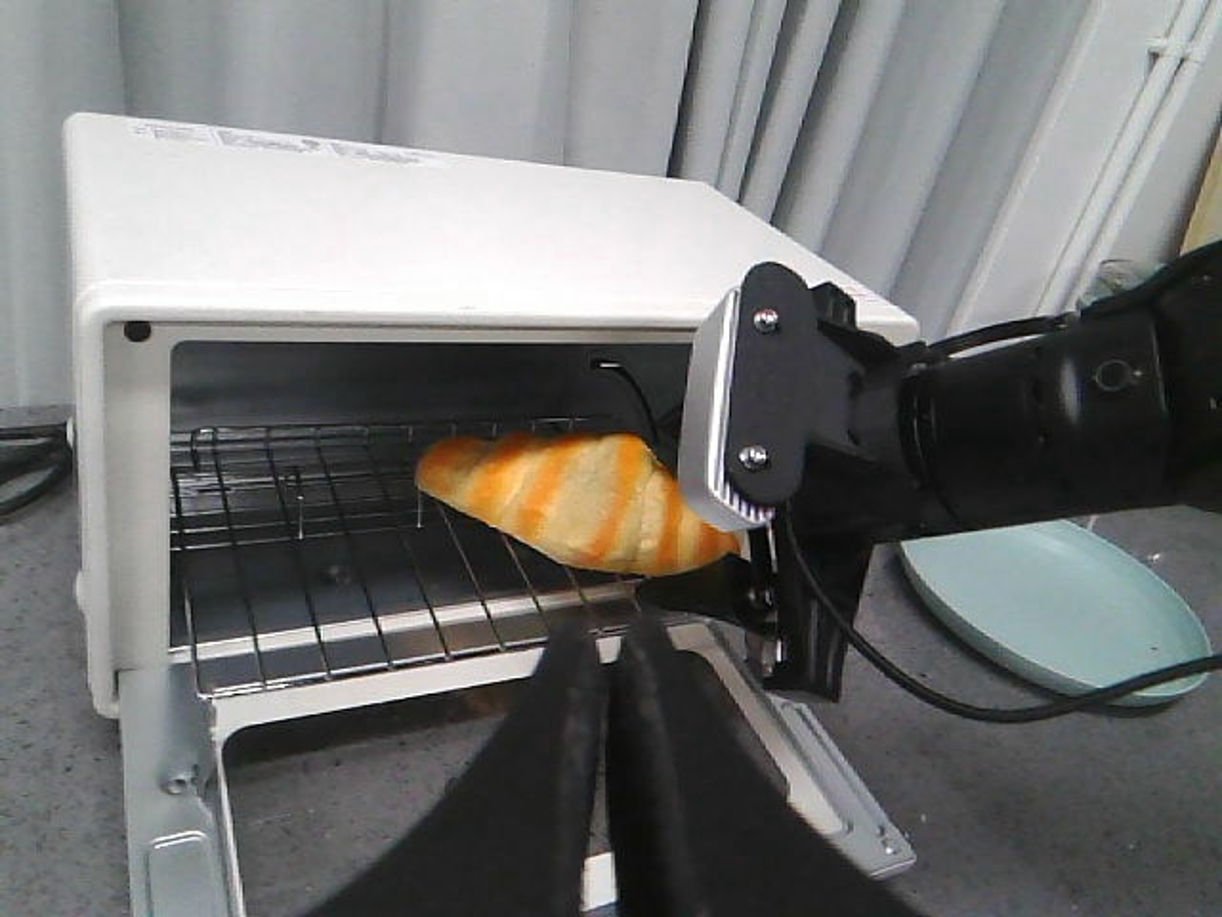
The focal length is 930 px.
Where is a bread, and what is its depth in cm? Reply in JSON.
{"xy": [587, 497], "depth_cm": 41.7}
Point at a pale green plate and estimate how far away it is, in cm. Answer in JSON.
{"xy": [1051, 600], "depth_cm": 61.9}
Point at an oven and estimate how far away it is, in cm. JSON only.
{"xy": [308, 310], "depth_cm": 31.0}
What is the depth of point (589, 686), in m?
0.094
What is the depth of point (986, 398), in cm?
26.4
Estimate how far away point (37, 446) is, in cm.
52.5
